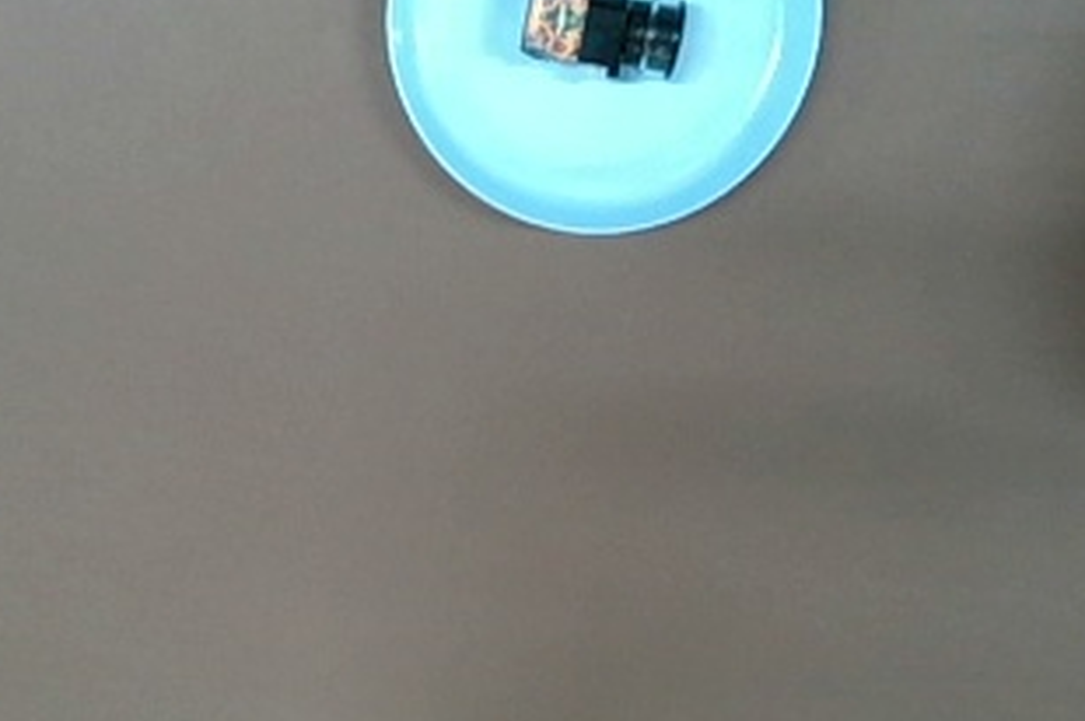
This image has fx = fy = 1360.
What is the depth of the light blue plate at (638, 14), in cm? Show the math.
Physical size ≈ 18.5 cm
Endpoints: (390, 14), (820, 14)
Size in pixels = 820 − 390 = 430 px
Distance from the camera = focal length × physical size ÷ size in pixels = 1360 × 18.5 ÷ 430 = 58.5 cm
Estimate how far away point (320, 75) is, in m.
0.614
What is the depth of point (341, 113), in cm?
61.7
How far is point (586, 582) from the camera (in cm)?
65.9
